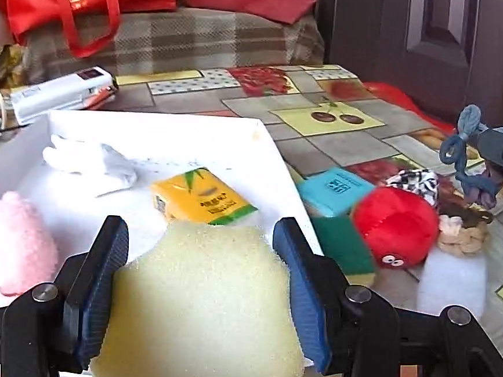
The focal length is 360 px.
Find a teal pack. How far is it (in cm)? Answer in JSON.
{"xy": [335, 191], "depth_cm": 28.5}
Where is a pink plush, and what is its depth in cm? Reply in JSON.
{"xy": [7, 252], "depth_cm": 18.1}
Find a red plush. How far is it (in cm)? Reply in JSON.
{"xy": [395, 228], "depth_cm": 21.4}
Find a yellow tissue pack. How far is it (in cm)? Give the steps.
Position in the image: (201, 202)
Edge pixels: (151, 190), (246, 200)
Size in the image = √((246 − 151)² + (200 − 190)²) = 96 px
Actual size ≈ 7.4 cm
Distance = focal length × actual size / size in the image = 360 × 7.4 / 96 = 27.8 cm
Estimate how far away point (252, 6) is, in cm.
81.1
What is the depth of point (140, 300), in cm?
9.1
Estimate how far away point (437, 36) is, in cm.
74.2
